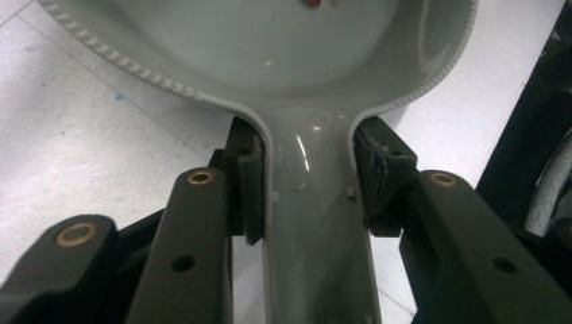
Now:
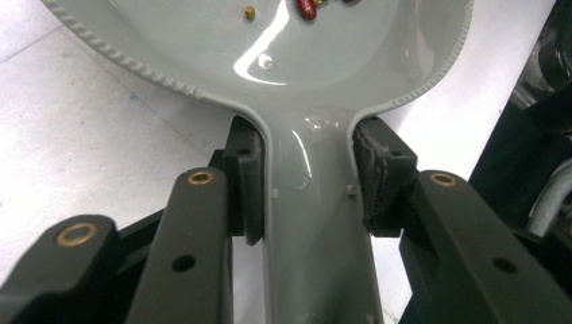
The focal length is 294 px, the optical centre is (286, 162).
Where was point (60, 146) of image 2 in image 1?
[41, 162]
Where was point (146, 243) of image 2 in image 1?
on the gripper
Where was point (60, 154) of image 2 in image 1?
[42, 172]
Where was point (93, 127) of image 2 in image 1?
[77, 137]
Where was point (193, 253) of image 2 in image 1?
on the gripper
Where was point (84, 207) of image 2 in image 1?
hidden
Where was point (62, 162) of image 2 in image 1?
[47, 181]
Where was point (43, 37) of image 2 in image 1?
out of view
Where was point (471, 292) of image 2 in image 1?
on the gripper
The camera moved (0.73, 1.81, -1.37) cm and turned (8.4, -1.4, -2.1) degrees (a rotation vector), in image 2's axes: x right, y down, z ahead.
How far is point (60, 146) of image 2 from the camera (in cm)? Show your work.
Same point in image 1: (41, 162)
Lens distortion: small
Without the rotation = (41, 162) rotated by (-8.4, 1.4, 2.1) degrees = (50, 196)
Parallax in y = 196 − 146 = 50 px
Pixels from centre = 196 − 162 = 34 px
Depth = (focal length × move down − pixels from centre × move ahead) / parallax = (294 × 1.81 − 34 × (-1.37)) / 50 = (532.14 − (-46.58)) / 50 = 578.72 / 50 = 11.6 cm
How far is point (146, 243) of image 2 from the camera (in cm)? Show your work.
Same point in image 1: it moves with the camera, so can't triangulate
Estimated depth ≈ 6.5 cm
